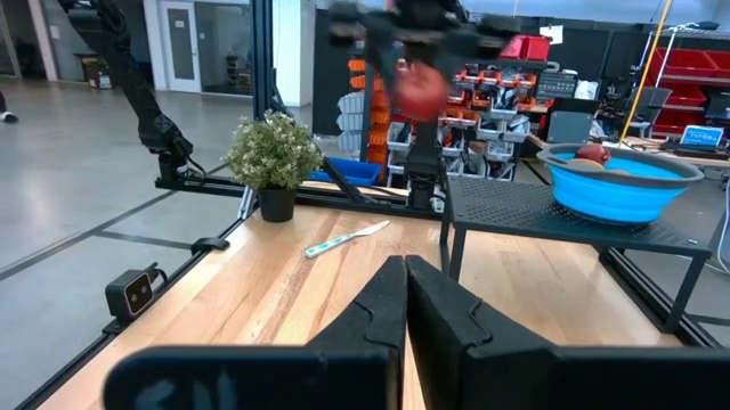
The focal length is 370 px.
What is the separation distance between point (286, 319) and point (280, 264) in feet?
0.46

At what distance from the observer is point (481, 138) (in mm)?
2348

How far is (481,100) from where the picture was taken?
2.31m

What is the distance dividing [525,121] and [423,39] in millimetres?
2176

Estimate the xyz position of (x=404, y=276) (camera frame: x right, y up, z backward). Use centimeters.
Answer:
(0.9, -1.7, -8.8)

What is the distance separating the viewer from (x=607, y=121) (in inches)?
105.15

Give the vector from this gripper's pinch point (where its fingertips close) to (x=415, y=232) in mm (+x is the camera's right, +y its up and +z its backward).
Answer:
(92, -36, -659)

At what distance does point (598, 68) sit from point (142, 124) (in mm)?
5171

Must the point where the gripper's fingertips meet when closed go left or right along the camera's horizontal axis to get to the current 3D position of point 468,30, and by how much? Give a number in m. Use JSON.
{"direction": "right", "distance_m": 0.084}

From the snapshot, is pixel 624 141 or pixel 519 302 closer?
pixel 519 302

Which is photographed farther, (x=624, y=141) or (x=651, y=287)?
(x=624, y=141)

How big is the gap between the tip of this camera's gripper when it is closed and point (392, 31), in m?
0.29

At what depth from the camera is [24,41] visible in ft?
17.26

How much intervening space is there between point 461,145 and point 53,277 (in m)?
2.46

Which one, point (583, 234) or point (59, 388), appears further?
point (583, 234)

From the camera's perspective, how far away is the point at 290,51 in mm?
4830

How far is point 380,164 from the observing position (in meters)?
2.89

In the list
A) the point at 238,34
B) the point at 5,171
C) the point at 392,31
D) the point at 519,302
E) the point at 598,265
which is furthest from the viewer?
the point at 238,34

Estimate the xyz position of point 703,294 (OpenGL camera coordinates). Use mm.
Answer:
(2020, -526, -2183)

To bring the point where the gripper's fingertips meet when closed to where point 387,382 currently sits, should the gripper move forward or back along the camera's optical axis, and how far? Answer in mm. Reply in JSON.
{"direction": "back", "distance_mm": 74}

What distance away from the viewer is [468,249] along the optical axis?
27.87 inches

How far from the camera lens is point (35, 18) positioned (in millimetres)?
5211

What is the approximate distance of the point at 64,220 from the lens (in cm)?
248.2

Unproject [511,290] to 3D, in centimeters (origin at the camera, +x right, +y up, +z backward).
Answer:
(23.3, -13.5, -58.9)

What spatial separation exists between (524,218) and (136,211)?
9.533 feet

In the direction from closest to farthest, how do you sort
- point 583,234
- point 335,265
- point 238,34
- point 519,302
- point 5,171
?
point 583,234, point 519,302, point 335,265, point 5,171, point 238,34

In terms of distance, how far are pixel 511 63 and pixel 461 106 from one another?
382 mm
